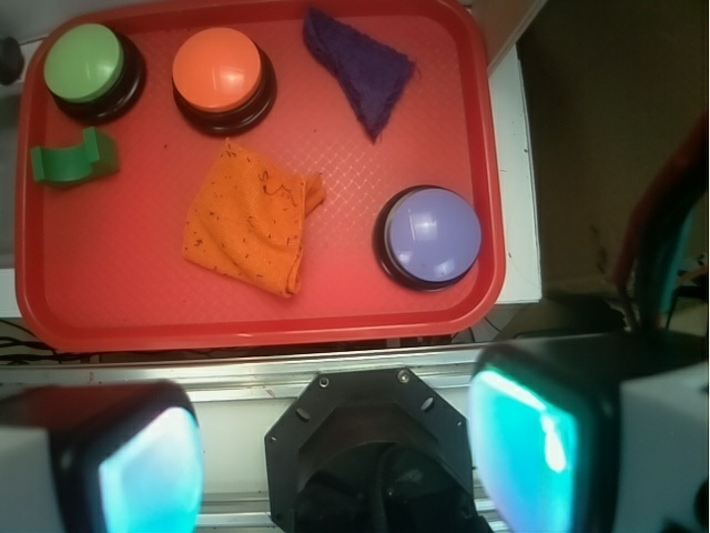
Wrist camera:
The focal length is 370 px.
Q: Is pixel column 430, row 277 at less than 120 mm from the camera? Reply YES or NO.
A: NO
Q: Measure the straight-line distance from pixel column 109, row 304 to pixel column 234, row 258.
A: 112 mm
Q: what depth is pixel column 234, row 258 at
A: 282 mm
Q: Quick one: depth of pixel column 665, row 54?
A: 210 mm
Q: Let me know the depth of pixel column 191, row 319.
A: 291 mm
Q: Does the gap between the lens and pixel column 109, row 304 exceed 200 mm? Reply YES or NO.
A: YES
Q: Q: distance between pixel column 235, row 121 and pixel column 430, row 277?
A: 198 mm
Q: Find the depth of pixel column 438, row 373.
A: 291 mm
